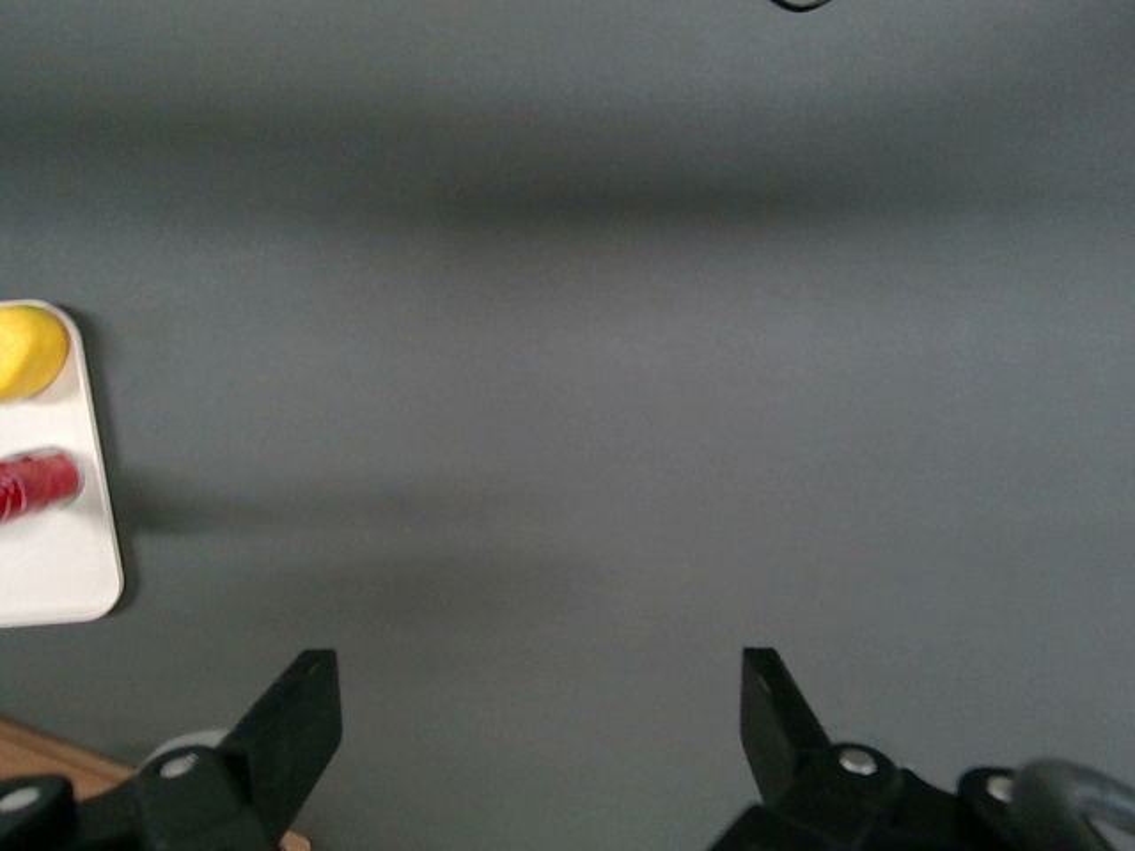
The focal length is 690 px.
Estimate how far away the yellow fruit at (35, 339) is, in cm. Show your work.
True span ≈ 6.9 cm
Endpoints: (35, 307), (35, 394)
Apparent span = 394 − 307 = 87 px
Distance = focal length × true span ÷ apparent span = 690 × 6.9 ÷ 87 = 54.7 cm
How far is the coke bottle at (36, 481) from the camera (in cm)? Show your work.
True span ≈ 4.5 cm
Endpoints: (29, 454), (43, 509)
Apparent span = √((43 − 29)² + (509 − 454)²) = 57 px
Distance = focal length × true span ÷ apparent span = 690 × 4.5 ÷ 57 = 54.5 cm
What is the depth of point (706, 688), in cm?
59.4
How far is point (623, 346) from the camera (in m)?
0.560
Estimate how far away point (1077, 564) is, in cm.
58.2
